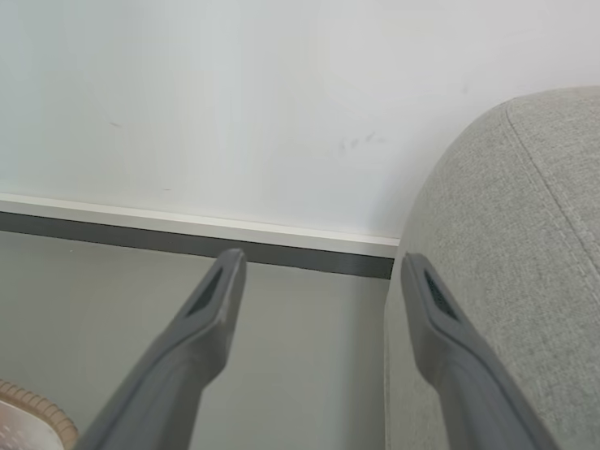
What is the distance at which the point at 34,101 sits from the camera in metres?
0.48

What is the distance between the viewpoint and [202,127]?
18.48 inches

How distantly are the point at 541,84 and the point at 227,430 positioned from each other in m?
0.47

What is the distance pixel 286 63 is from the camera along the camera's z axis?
1.343 ft

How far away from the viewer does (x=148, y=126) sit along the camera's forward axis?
0.48 m

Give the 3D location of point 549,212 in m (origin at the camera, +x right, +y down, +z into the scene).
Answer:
(0.107, -0.006, 0.163)

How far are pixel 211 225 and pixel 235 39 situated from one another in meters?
0.24

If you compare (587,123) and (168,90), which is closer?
(587,123)

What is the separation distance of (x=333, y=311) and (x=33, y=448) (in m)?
0.34

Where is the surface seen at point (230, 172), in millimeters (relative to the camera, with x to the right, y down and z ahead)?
(-87, -65, 502)

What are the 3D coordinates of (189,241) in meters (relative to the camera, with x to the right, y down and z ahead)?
(-0.161, 0.024, 0.582)

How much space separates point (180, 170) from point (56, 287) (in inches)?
8.92

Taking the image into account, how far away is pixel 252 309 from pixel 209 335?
445mm

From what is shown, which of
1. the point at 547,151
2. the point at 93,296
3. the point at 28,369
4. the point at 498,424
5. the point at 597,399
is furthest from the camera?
the point at 93,296

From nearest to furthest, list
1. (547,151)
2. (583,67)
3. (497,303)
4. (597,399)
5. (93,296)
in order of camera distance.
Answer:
1. (597,399)
2. (497,303)
3. (547,151)
4. (583,67)
5. (93,296)

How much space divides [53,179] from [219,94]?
279 mm

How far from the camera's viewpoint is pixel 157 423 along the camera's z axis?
0.06m

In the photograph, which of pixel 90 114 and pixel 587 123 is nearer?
pixel 587 123

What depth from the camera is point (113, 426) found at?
62mm

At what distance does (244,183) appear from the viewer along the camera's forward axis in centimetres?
50.9

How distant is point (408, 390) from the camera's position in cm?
21.7

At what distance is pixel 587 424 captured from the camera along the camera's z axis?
104 mm
